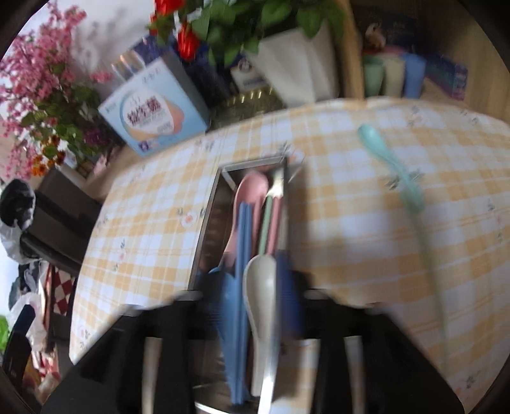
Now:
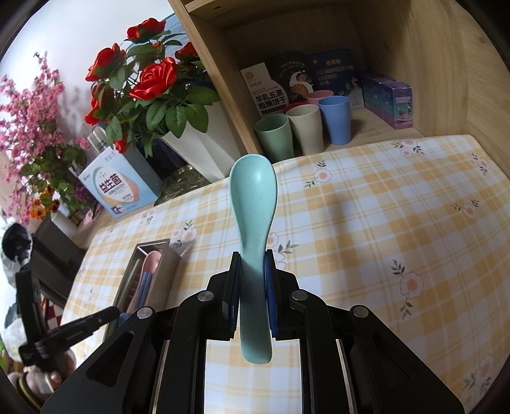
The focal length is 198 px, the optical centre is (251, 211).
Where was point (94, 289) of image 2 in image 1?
[127, 242]
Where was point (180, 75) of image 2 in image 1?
out of view
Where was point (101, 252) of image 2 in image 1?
[132, 194]
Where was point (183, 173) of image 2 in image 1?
[234, 102]
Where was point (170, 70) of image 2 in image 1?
out of view
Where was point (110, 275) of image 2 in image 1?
[155, 219]
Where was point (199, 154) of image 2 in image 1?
[297, 70]
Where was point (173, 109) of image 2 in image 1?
[305, 10]
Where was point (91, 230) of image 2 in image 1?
[106, 177]
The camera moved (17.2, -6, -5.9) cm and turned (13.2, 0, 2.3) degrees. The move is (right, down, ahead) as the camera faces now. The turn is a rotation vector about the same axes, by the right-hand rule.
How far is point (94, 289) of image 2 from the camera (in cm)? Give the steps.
In image 1: (127, 242)
Lens distortion: too large to triangulate
Depth by eye ~ 35.6 cm
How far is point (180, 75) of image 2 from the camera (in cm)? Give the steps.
In image 1: out of view, so can't triangulate
Depth by eye ~ 26.2 cm
